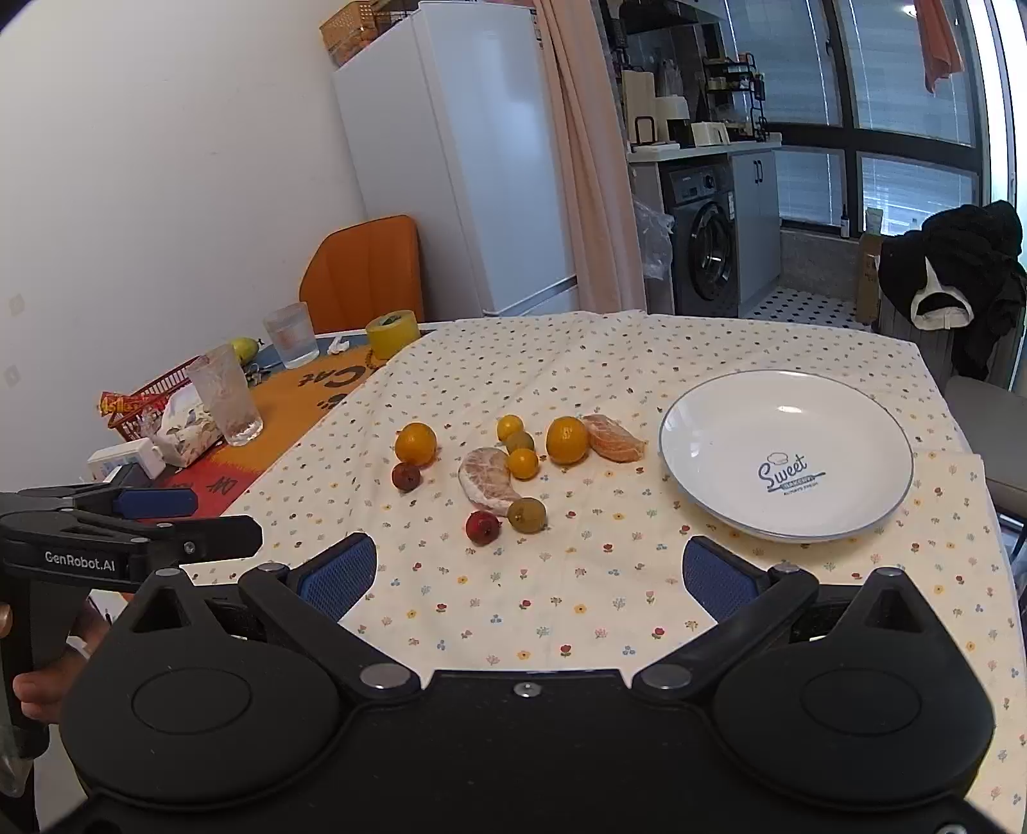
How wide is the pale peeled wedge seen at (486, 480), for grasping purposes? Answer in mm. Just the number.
42

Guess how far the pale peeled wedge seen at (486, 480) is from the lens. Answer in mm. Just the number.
388

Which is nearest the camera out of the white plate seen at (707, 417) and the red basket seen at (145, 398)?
white plate

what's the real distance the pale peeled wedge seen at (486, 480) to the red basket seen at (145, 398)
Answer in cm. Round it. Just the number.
65

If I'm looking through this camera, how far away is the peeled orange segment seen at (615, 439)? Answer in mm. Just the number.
397

